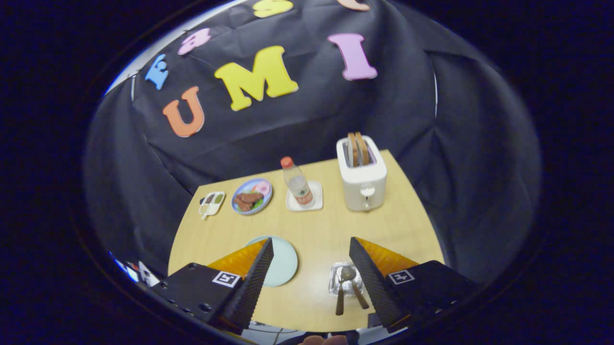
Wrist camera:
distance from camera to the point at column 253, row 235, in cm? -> Close to 47.9 centimetres.
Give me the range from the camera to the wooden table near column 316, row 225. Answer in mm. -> About 463 millimetres from the camera.
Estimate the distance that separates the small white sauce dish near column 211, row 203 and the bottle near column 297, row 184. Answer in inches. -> That's roughly 20.6 inches.
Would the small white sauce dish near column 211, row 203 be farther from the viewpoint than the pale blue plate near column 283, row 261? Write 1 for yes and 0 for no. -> 1
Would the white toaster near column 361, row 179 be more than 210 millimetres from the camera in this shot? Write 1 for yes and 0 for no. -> 1
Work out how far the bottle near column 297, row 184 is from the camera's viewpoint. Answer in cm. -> Depth: 42.9 centimetres.
